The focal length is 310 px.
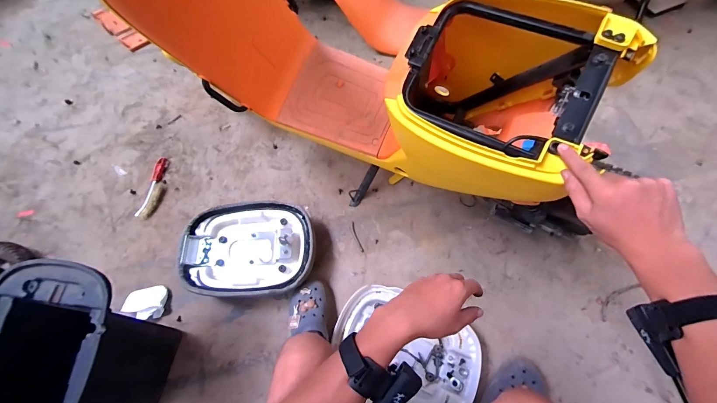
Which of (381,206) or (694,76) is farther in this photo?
(694,76)

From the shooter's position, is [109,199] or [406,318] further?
[109,199]

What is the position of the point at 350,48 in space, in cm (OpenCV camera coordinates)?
(-3.4, -64.2, 130.6)

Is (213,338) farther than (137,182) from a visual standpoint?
No

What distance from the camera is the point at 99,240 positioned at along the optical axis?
0.934 metres

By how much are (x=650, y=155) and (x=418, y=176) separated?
0.871 metres

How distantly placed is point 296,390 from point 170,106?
1.172 meters

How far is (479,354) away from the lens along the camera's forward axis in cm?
75.5

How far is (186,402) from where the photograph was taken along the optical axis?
0.758m

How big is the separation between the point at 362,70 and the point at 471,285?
659mm

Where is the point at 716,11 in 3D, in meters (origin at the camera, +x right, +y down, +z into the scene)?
(1.523, -0.807, 1.320)

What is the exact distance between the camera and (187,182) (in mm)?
1028

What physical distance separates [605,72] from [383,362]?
19.08 inches

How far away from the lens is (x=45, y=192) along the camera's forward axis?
3.249 feet

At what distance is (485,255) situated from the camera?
90.7cm

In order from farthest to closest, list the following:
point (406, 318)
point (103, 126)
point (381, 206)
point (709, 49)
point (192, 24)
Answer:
point (709, 49), point (103, 126), point (381, 206), point (192, 24), point (406, 318)

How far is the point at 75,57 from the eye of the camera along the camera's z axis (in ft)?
3.910

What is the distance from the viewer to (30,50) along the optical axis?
1166mm

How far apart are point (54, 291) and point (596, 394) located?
1.182 meters

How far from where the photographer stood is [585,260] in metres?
0.873

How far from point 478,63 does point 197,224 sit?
851 mm

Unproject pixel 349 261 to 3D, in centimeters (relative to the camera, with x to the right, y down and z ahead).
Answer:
(-2.8, 17.6, 91.1)

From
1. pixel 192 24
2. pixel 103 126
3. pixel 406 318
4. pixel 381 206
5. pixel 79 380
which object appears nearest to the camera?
pixel 406 318
